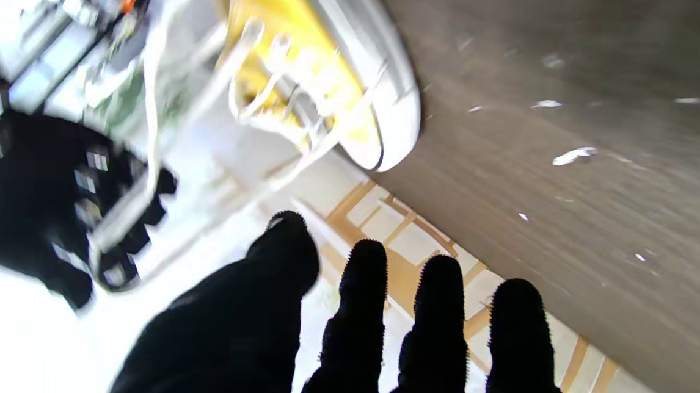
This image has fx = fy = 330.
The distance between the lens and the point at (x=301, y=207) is 21.6 inches.
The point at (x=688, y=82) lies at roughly 4.6 inches from the camera.
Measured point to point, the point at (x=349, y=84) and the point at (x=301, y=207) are 14.0 inches apart.
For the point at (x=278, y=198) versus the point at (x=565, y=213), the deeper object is the point at (x=278, y=198).
